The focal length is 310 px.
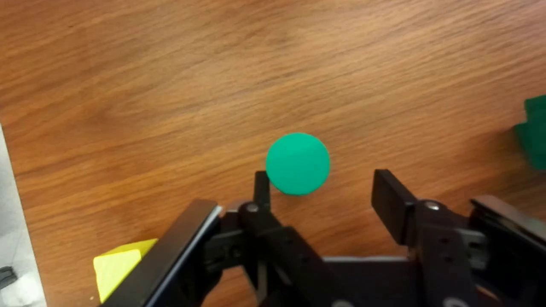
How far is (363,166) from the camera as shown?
0.651 ft

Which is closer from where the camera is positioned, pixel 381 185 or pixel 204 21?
pixel 381 185

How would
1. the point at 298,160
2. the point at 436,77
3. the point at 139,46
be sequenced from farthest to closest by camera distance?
the point at 139,46
the point at 436,77
the point at 298,160

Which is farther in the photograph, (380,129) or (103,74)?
(103,74)

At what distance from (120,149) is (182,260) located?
15.1 cm

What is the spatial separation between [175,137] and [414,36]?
168 mm

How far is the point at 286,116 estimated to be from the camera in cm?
20.5

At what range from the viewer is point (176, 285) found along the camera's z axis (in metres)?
0.08

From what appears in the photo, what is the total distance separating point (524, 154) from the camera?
0.19 meters

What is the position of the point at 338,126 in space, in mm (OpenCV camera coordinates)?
(42, -18, 201)

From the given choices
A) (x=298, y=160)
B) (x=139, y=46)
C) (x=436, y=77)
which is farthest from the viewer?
(x=139, y=46)

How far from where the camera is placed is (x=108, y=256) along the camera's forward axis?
185mm

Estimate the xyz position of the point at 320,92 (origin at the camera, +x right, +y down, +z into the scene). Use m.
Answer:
(0.031, -0.041, 0.203)

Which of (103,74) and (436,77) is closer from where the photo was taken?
(436,77)

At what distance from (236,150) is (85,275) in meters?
0.14

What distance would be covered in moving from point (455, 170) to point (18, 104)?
0.983 feet

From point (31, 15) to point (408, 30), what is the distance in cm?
26.2

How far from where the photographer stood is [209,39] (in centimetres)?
21.2

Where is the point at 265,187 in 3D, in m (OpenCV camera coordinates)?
(-0.004, 0.015, 0.140)

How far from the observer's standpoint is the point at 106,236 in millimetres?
214

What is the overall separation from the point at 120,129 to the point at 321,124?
5.39 inches

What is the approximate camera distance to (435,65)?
196mm

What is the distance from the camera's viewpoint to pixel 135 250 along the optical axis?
18.5 centimetres
